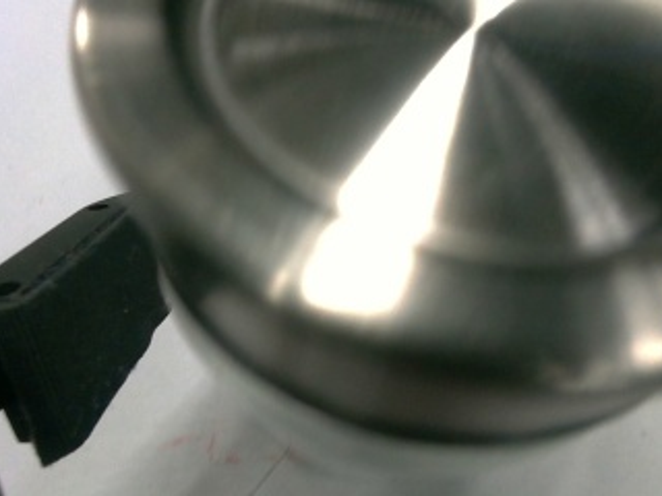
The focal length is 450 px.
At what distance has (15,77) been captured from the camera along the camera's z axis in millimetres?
185

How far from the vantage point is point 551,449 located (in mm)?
103

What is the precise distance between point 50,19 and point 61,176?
0.089m

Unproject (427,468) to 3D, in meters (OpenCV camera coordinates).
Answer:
(0.021, 0.047, 0.095)

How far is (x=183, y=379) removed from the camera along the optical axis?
129 millimetres

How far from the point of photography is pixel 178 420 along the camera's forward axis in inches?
4.86

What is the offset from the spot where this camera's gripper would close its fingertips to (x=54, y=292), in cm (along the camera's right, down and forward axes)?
(-4.8, 1.0, -4.6)

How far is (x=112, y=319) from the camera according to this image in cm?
7.1

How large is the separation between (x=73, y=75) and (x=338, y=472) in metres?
0.181

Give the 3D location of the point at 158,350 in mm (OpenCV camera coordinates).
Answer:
(-47, 28, 126)

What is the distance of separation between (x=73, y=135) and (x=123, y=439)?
0.112 meters

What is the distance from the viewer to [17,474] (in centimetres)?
11.7

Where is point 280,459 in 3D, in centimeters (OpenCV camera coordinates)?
(-1.3, 5.6, 11.9)

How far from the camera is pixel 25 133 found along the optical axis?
6.75 inches

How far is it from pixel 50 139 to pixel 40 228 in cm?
3.8

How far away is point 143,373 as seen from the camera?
5.11 inches

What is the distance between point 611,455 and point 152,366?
5.18 inches

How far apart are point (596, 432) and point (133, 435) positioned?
4.81 inches

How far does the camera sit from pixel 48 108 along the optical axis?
7.00 inches

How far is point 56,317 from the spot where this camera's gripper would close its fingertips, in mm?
68
